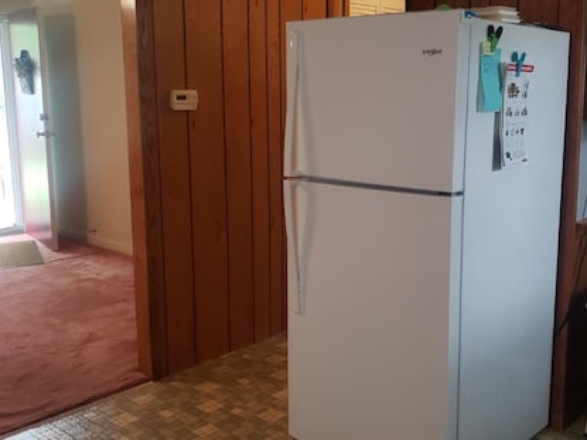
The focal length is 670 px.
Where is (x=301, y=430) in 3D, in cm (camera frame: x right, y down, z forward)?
(3, 79, 254)

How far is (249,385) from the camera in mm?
3123

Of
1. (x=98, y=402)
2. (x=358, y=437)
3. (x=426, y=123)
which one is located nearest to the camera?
(x=426, y=123)

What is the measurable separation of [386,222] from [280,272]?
5.66 feet

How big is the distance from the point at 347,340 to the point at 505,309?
1.82 feet

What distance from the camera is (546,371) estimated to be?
101 inches

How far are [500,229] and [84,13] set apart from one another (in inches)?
175

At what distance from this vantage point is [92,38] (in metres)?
5.51

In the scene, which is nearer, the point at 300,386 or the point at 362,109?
the point at 362,109

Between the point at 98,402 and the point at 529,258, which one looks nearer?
the point at 529,258

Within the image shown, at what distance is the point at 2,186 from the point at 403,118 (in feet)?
17.5

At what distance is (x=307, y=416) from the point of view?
8.19 ft

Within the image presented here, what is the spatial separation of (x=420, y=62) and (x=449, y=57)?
3.7 inches

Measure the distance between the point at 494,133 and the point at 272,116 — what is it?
1721 millimetres

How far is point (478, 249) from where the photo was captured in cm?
207

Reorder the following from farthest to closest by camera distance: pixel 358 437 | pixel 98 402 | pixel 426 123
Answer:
pixel 98 402 > pixel 358 437 > pixel 426 123

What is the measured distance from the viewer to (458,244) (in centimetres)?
199

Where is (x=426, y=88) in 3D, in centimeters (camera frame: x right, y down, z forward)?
(39, -39, 195)

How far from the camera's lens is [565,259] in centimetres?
250

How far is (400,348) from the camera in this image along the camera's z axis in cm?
214

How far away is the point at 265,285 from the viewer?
12.1ft

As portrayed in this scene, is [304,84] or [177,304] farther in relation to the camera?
[177,304]

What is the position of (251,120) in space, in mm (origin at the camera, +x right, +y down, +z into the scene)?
(-215, -507, 3474)
